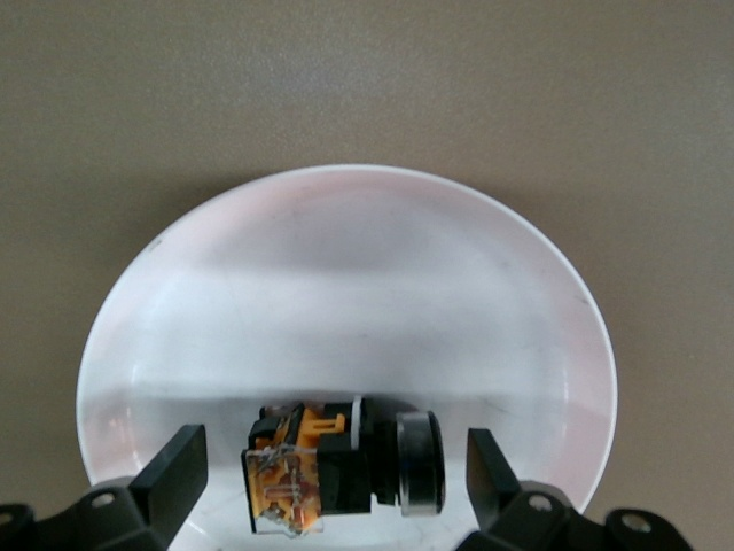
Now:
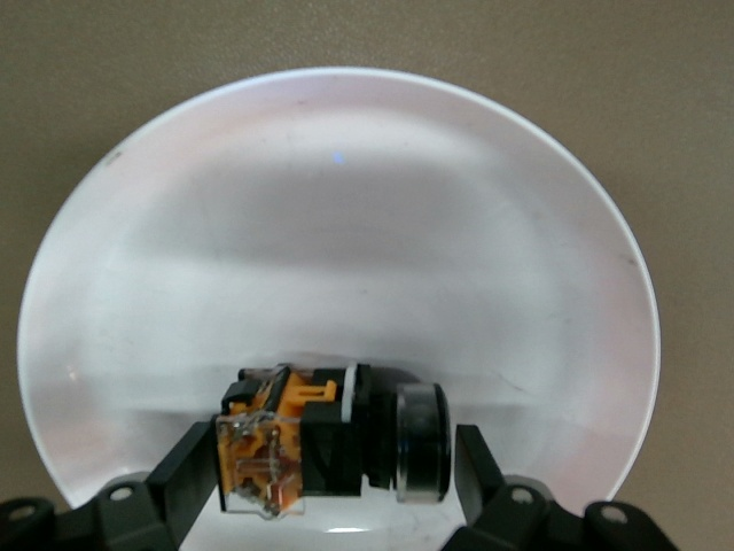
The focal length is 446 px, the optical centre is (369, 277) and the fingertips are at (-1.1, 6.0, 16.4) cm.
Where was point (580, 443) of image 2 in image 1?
[560, 453]
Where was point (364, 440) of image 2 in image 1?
[371, 464]
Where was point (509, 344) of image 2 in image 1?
[490, 373]
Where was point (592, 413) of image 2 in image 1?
[567, 427]
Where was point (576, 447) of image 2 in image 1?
[557, 456]
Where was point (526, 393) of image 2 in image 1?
[509, 413]
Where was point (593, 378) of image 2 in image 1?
[564, 397]
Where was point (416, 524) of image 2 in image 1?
[421, 535]
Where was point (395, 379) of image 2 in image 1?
[394, 409]
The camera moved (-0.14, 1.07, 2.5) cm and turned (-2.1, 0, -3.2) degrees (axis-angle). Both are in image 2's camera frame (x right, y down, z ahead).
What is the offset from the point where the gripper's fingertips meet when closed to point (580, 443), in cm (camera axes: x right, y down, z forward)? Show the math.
In image 1: (560, 453)
Lens distortion: small
Without the rotation = (560, 453) rotated by (2.1, 0, 3.2) degrees = (548, 445)
Parallax in x = 548 − 580 = -32 px
Pixels from centre = 548 − 369 = 179 px
Depth = (focal length × move right − pixels from centre × move ahead) ÷ parallax = (446 × (-0.14) − 179 × 2.5) ÷ (-32) = (-62.44 − 447.5) ÷ (-32) = -509.94 ÷ (-32) = 15.9 cm
Right of the camera = (x − centre x) × depth ÷ focal length = (580 − 369) × 15.9 ÷ 446 = 7.5 cm
Down from the camera = (y − centre y) × depth ÷ focal length = (443 − 277) × 15.9 ÷ 446 = 5.9 cm
Offset = (right, down, depth) − fingertips = (7.5, 5.9, 15.9) − (-1.1, 6.0, 16.4) = (8.6, -0.1, -0.5) cm
Between the fingers? no
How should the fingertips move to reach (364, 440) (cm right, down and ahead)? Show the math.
In image 1: (371, 464)
Lens distortion: small
Without the rotation = (371, 464) rotated by (2.1, 0, 3.2) degrees = (361, 445)
Parallax in y = 445 − 440 = 5 px, too small to triangulate
Estimated depth ≈ 12.7 cm
Right of the camera = (x − centre x) × depth ÷ focal length = (364 − 369) × 12.7 ÷ 446 = -0.1 cm
Down from the camera = (y − centre y) × depth ÷ focal length = (440 − 277) × 12.7 ÷ 446 = 4.6 cm
Offset = (right, down, depth) − fingertips = (-0.1, 4.6, 12.7) − (-1.1, 6.0, 16.4) = (1.0, -1.4, -3.7) cm
Between the fingers? maybe
